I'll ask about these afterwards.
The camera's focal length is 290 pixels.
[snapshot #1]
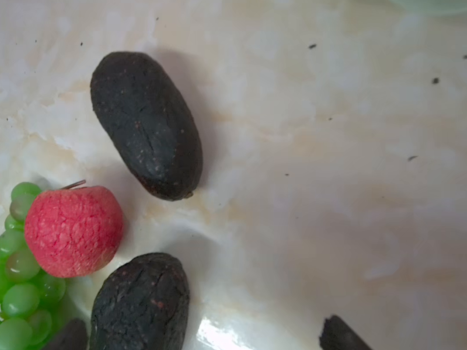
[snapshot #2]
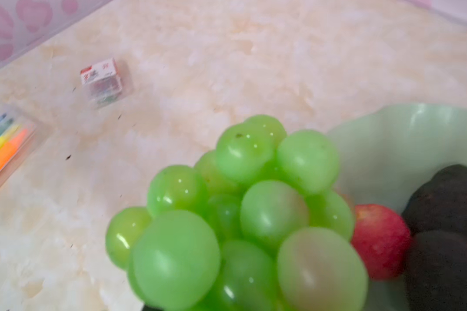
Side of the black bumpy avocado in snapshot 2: right.
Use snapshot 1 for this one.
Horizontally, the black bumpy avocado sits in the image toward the left.
